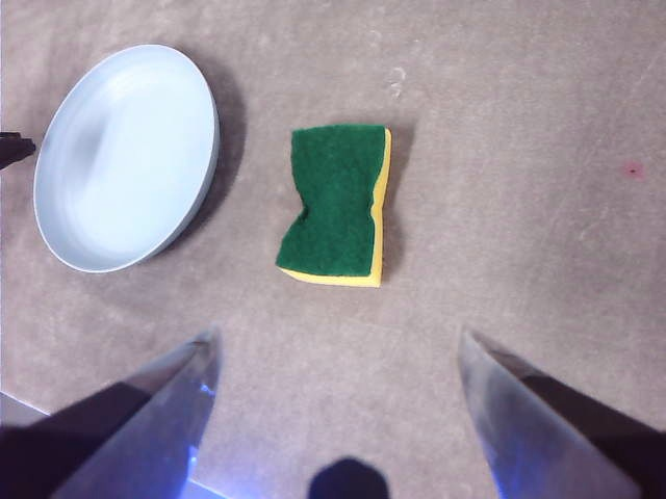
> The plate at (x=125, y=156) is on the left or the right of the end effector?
left
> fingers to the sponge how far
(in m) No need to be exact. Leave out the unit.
0.17
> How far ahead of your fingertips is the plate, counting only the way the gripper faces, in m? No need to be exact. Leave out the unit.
0.31
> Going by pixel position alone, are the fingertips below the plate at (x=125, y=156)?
yes
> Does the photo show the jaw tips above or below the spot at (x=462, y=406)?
above
